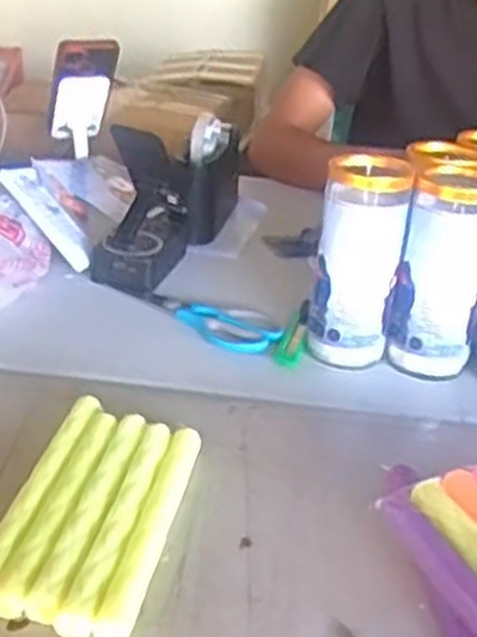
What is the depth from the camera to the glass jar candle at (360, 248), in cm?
80.0
